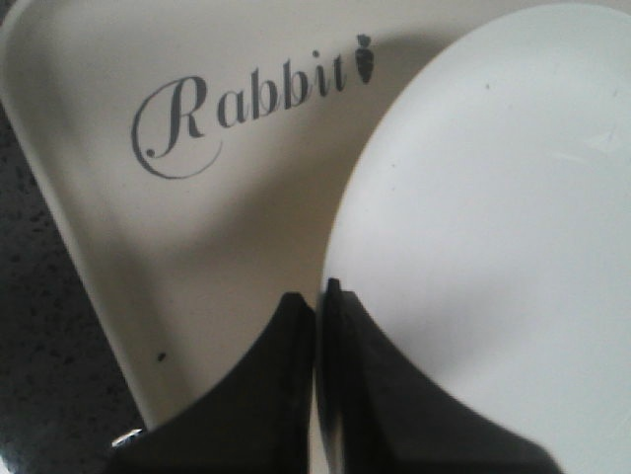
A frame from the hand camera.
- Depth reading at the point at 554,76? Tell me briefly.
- Looks like 15.8 cm.
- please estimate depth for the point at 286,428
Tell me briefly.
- It's about 6.4 cm away.
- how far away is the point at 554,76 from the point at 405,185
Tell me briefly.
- The distance is about 6.2 cm.
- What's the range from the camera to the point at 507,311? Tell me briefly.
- Close to 16.6 cm.
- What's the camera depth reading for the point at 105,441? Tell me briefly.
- 14.5 cm or so.
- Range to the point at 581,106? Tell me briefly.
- 16.6 cm.
